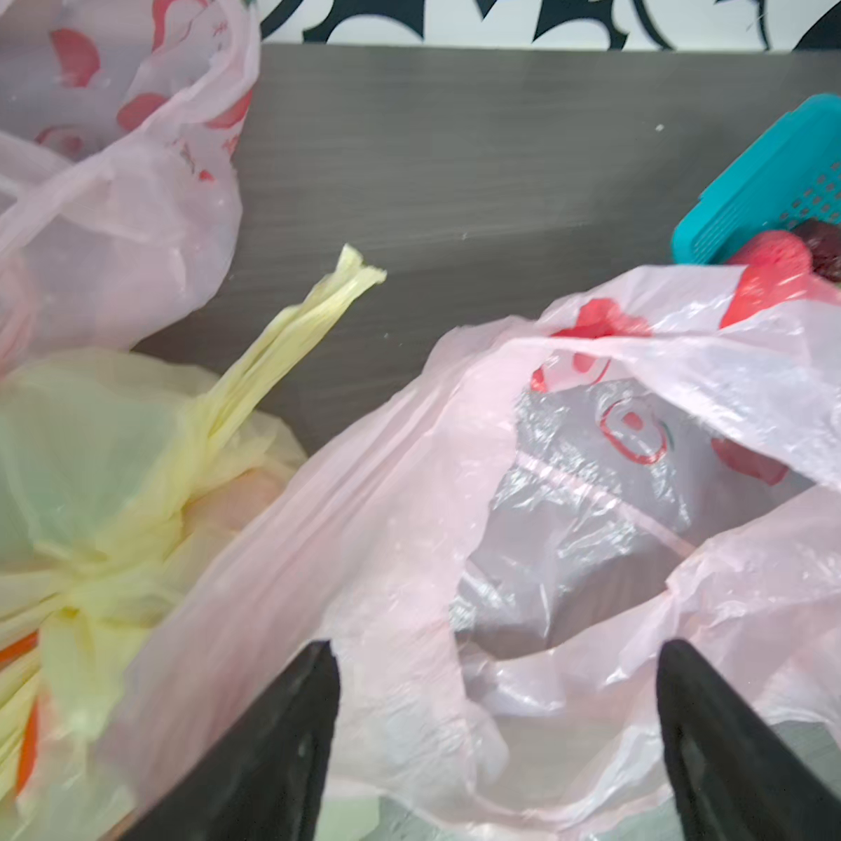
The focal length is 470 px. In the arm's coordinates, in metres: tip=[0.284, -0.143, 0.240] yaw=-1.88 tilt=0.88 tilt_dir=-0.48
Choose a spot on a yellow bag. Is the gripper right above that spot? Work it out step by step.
Yellow bag: pixel (49, 506)
Going straight down, the gripper lands at: (417, 635)
Error right in the image ≈ -0.144 m
Error up in the image ≈ 0.046 m
Image right, in the arm's axes = (cos(yaw), sin(yaw)) = (cos(-1.88), sin(-1.88)) = (-0.304, -0.953)
Image up, in the arm's axes = (-sin(yaw), cos(yaw)) = (0.953, -0.304)
Move = error right × image right + error up × image up = -0.144 × (-0.304, -0.953) + 0.046 × (0.953, -0.304) = (0.088, 0.123) m
New position = tip + move = (0.284, -0.143) + (0.088, 0.123) = (0.372, -0.020) m
Length of the move = √(0.088² + 0.123²) = 0.151 m
Lined up (within 0.02 m)? 0.151 ≥ 0.02, so no
